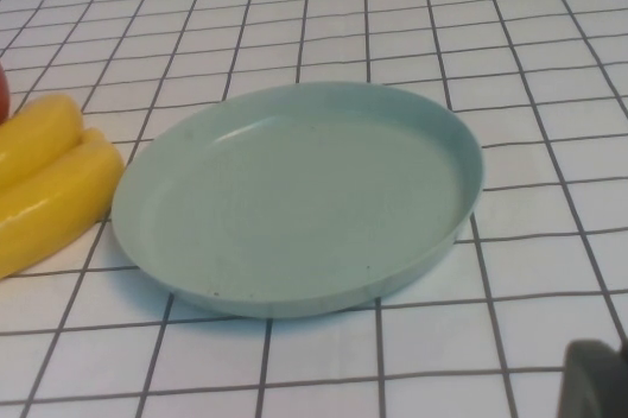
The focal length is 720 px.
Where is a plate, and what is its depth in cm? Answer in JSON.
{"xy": [300, 200], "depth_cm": 38.5}
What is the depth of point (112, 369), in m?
0.310
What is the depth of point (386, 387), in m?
0.287
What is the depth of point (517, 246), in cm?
34.3
